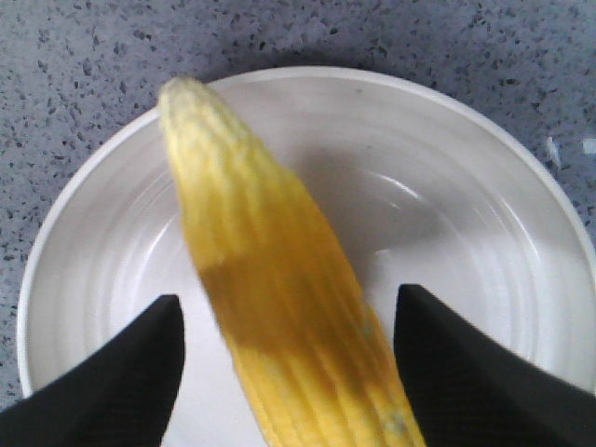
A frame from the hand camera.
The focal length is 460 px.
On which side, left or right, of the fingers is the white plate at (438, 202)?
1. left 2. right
2
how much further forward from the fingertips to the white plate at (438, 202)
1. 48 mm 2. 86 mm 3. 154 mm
1
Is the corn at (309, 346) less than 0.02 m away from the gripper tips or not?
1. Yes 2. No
1
